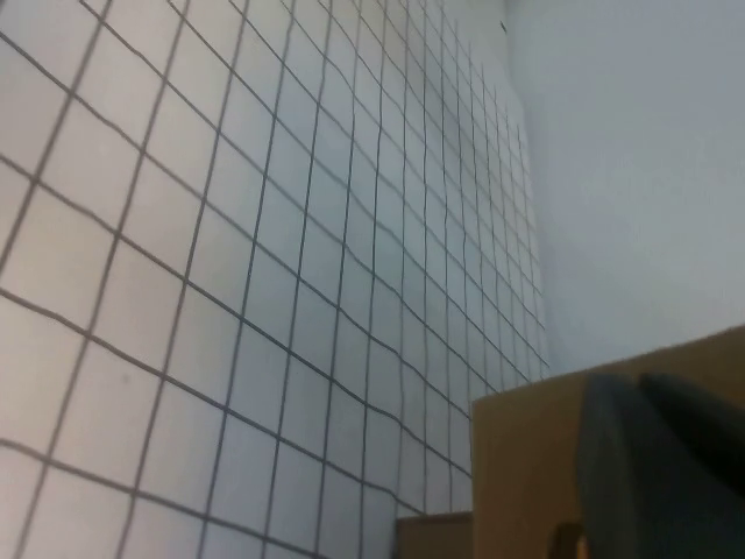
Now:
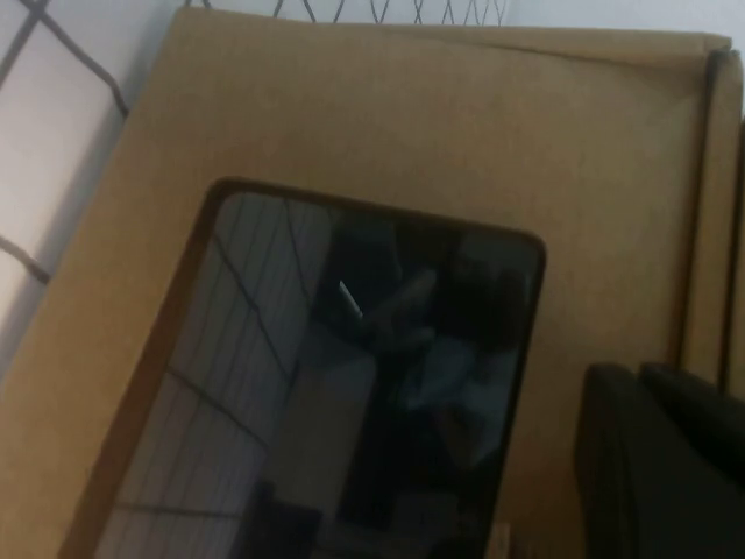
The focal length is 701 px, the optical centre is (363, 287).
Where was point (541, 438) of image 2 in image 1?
out of view
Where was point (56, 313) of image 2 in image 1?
out of view
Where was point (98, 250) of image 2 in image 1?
out of view
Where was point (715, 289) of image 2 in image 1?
out of view
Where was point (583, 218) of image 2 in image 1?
out of view
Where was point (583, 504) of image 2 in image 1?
on the gripper
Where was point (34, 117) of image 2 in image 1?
out of view
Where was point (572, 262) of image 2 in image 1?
out of view
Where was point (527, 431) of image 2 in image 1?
out of view
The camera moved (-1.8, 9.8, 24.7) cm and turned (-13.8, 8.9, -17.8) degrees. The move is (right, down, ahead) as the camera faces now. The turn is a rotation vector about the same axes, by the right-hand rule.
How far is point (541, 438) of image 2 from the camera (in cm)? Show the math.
Same point in image 1: out of view, so can't triangulate
Estimated depth ≈ 12.2 cm
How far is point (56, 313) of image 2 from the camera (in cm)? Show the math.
Same point in image 1: out of view, so can't triangulate
Estimated depth ≈ 14.8 cm
